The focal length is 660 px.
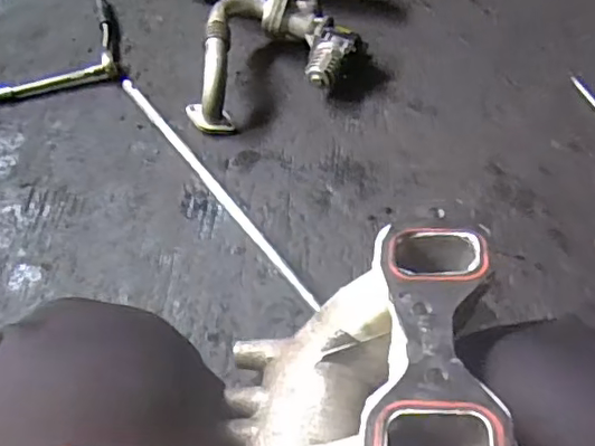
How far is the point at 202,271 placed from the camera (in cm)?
85.1

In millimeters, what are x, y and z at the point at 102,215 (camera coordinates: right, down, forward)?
(-264, -11, 892)

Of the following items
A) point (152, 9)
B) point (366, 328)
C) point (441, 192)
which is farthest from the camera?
point (152, 9)

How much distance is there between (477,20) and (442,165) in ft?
1.12

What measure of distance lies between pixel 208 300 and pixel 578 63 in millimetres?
728

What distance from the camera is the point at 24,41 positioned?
107.9cm

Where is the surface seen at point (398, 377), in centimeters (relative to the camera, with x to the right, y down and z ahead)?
(4.4, 6.7, 28.6)

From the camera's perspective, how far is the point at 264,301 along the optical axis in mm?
814

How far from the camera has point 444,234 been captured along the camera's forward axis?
0.35 metres

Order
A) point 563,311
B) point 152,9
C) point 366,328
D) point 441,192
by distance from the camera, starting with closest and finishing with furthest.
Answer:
point 366,328 → point 563,311 → point 441,192 → point 152,9

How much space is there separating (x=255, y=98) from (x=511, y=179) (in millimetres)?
400

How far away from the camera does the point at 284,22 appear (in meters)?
1.01

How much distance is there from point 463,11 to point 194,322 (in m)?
0.73

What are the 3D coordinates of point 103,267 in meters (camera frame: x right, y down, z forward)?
(-0.249, 0.057, 0.846)

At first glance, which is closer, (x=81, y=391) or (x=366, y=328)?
(x=81, y=391)

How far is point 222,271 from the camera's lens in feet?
2.79

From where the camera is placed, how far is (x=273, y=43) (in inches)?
42.08

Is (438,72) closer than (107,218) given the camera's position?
No

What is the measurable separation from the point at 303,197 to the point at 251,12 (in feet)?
1.10

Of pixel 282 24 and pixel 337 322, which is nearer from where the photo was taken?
pixel 337 322

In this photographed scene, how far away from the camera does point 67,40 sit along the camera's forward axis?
108.3 cm

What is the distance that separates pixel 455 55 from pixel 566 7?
0.858 feet

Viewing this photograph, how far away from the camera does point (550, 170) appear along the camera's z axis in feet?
3.14
